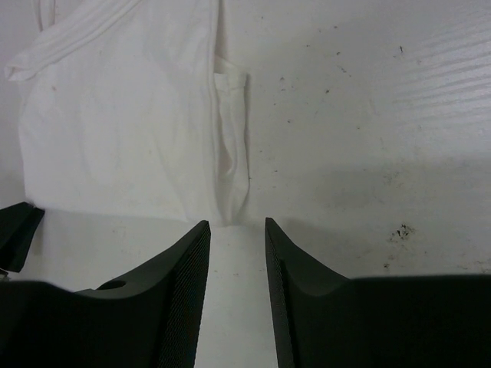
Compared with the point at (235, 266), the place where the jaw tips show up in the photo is higher.
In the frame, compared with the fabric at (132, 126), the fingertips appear lower.
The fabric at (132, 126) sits 147 millimetres from the gripper's fingertips.
